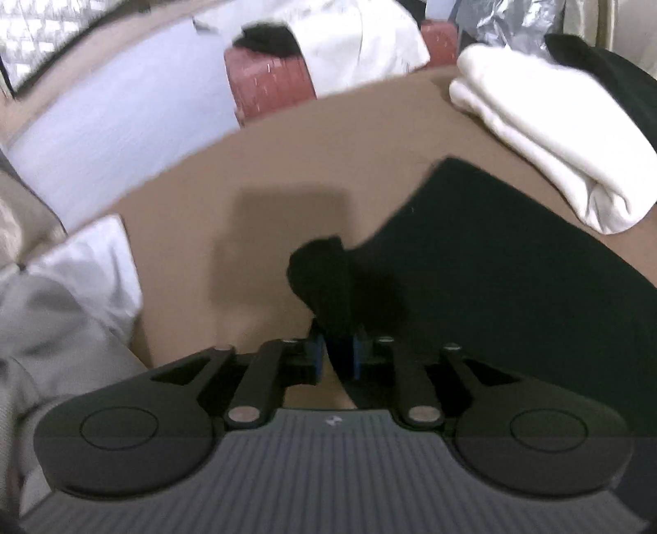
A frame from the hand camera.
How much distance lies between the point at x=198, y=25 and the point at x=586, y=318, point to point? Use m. The distance of the point at x=198, y=25 from the point at x=586, y=318 is about 0.951 metres.
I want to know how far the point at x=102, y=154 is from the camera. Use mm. Relative to the camera, the point at x=102, y=154 sits at a depth of 678 millimetres.
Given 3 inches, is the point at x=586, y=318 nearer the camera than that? no
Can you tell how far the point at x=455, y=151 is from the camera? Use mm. In camera coordinates, the point at x=455, y=151 has a depth of 297 millimetres.
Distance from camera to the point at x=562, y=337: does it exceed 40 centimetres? no
